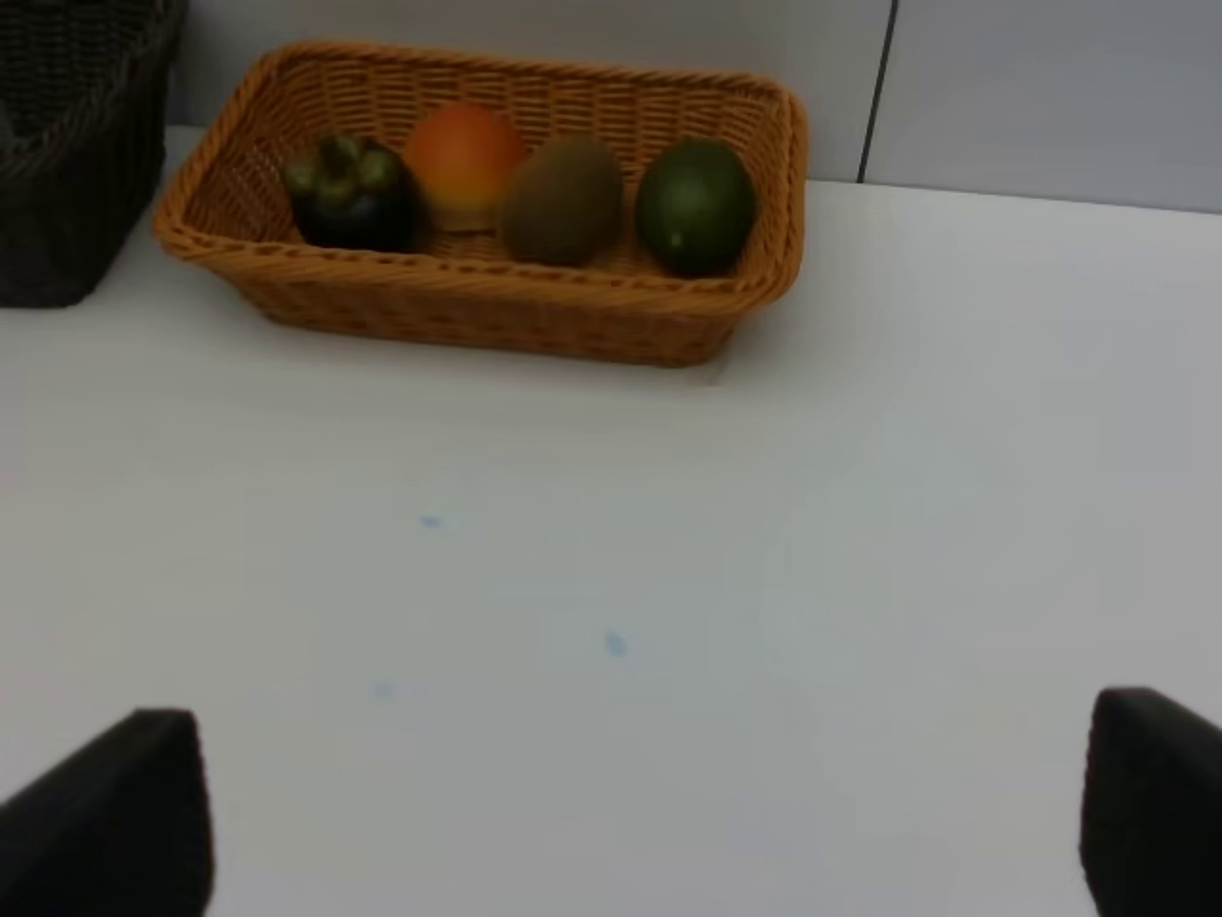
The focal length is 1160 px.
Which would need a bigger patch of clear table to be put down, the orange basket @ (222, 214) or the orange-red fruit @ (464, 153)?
The orange basket.
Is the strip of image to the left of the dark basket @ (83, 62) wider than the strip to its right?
No.
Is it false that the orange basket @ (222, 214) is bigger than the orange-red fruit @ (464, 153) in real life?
No.
